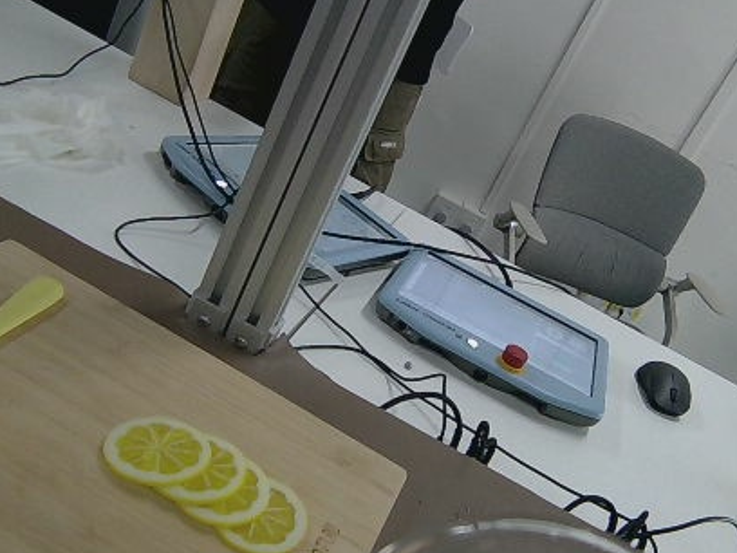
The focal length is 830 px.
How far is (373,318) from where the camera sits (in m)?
0.975

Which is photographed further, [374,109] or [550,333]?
[550,333]

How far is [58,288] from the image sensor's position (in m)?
0.576

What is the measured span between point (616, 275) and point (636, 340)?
829 millimetres

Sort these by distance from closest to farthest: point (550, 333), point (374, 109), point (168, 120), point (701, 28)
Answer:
1. point (374, 109)
2. point (550, 333)
3. point (168, 120)
4. point (701, 28)

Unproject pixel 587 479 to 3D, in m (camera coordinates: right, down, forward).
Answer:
(0.233, 0.216, 0.876)

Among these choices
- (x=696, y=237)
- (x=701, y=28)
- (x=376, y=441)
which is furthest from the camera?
(x=696, y=237)

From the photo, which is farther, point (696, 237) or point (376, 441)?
point (696, 237)

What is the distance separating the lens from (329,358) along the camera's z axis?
87.2cm

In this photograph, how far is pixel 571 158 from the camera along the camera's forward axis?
6.559ft

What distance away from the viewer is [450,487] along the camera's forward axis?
60.3 centimetres

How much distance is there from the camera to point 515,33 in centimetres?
232.9

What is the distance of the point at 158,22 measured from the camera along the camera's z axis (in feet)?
4.034

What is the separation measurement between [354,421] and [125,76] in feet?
2.822

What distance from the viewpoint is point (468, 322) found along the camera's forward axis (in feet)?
3.281

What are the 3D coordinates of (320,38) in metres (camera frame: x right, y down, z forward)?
(-0.030, -0.152, 0.536)

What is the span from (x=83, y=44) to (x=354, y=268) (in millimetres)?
628

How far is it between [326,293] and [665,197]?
1.351m

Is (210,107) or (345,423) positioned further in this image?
(210,107)

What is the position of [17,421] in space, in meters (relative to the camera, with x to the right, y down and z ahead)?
(-0.192, 0.080, 0.476)

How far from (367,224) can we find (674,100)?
151.1 cm

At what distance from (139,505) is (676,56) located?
2.148 meters

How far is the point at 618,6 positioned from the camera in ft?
7.307
